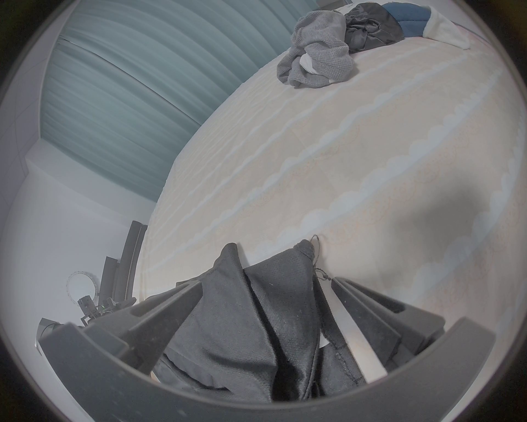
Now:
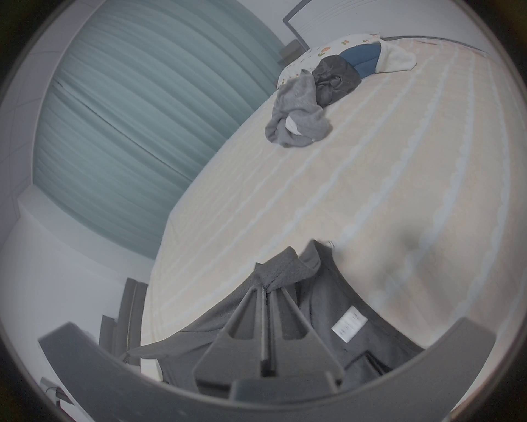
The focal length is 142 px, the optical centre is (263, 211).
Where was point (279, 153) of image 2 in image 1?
[287, 94]
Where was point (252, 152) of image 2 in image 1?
[261, 94]
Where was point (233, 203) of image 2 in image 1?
[226, 148]
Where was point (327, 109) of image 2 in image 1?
[356, 54]
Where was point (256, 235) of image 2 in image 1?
[236, 185]
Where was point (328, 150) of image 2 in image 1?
[346, 94]
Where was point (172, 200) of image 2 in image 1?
[180, 145]
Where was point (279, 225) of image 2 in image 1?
[261, 177]
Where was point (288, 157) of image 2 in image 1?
[295, 98]
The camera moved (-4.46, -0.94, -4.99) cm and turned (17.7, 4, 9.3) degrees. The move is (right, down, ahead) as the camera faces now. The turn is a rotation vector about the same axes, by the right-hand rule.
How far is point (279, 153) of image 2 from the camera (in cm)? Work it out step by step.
Same point in image 1: (287, 94)
Lens distortion: too large to triangulate
Depth by eye ~ 36.3 cm
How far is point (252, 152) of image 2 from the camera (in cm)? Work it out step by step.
Same point in image 1: (261, 94)
Lens distortion: too large to triangulate
Depth by eye ~ 49.7 cm
